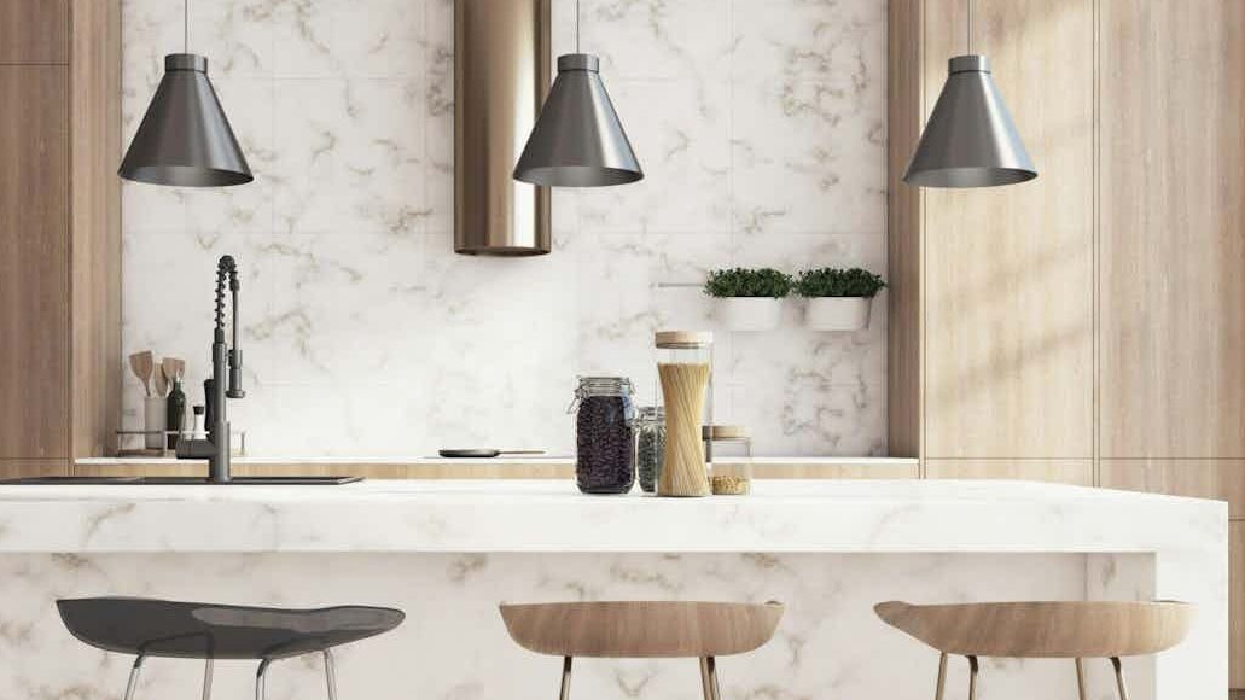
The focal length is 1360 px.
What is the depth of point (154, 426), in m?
4.441
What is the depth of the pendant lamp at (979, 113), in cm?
283.4
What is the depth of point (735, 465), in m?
2.596
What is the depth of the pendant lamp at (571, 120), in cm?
278.5
